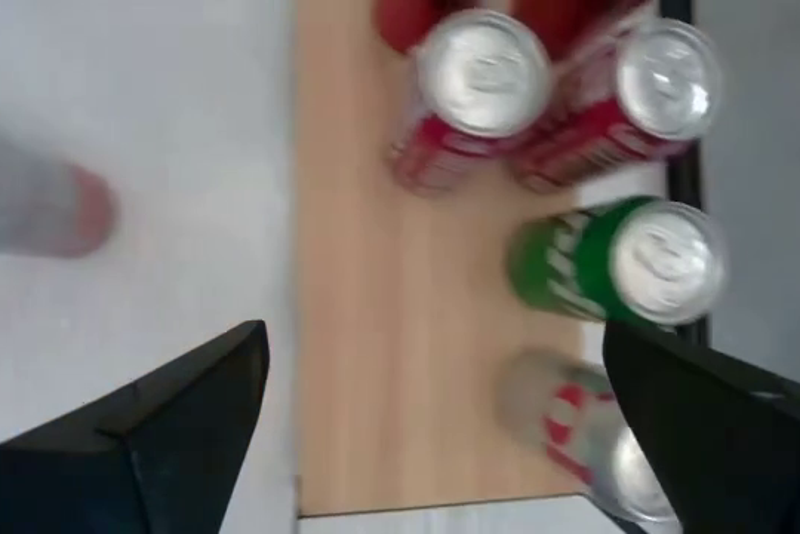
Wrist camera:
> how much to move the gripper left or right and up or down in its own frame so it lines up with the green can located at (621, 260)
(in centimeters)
Right: 9.8 cm, down: 2.0 cm
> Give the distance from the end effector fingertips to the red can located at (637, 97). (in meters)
0.189 m
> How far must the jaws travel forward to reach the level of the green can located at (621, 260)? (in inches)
4.6 in
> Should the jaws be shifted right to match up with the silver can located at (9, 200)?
No
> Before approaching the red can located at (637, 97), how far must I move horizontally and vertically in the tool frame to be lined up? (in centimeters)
Right: 10.7 cm, up: 5.2 cm
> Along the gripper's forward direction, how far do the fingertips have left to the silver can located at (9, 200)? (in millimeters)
127 mm
